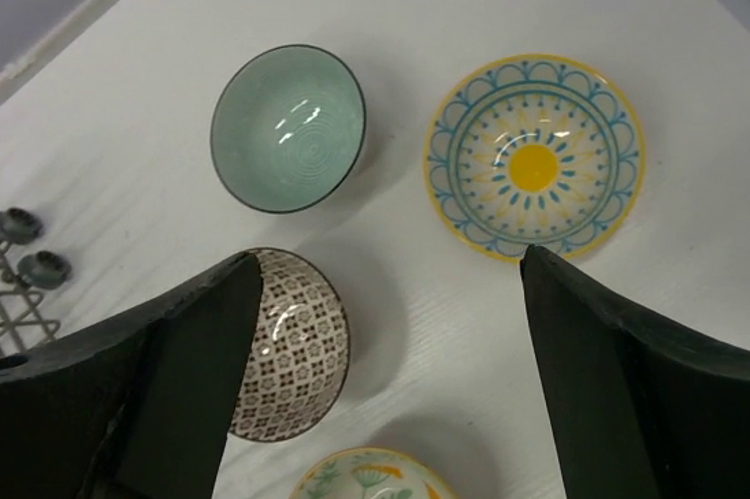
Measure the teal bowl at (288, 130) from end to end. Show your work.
True span ≈ 11.2 cm
Edges: (288, 45), (288, 212)
Span in the image = 212 − 45 = 167 px
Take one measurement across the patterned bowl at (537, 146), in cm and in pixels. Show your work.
True span ≈ 12.2 cm
Edges: (424, 165), (644, 147)
Span in the image = √((644 − 424)² + (165 − 147)²) = 221 px
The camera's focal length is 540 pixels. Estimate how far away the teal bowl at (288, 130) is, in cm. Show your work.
Distance = focal length × true span / span in the image = 540 × 11.2 / 167 = 36.2 cm
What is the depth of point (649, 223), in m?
0.331
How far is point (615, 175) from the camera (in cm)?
31.1
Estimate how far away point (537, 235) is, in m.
0.331
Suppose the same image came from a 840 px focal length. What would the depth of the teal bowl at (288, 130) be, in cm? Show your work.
Distance = focal length × true span / span in the image = 840 × 11.2 / 167 = 56.3 cm
